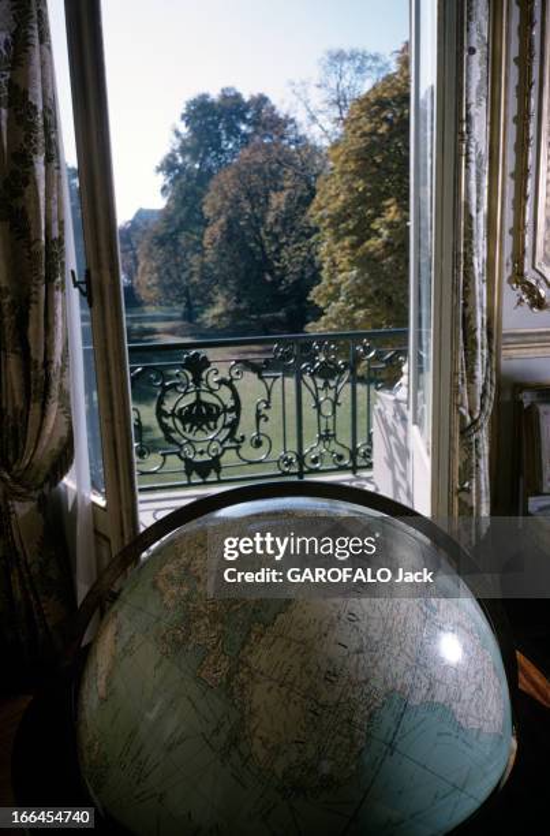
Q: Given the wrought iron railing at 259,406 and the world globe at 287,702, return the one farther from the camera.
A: the wrought iron railing
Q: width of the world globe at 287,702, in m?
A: 0.848 m
